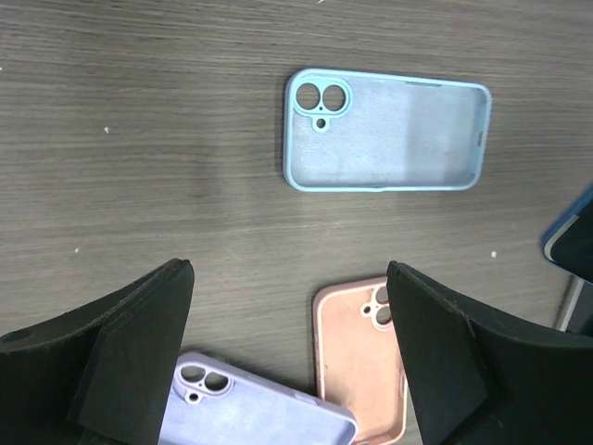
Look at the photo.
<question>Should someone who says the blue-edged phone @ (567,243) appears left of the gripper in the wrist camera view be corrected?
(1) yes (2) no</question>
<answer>1</answer>
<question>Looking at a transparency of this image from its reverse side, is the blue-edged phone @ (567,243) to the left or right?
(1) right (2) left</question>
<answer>2</answer>
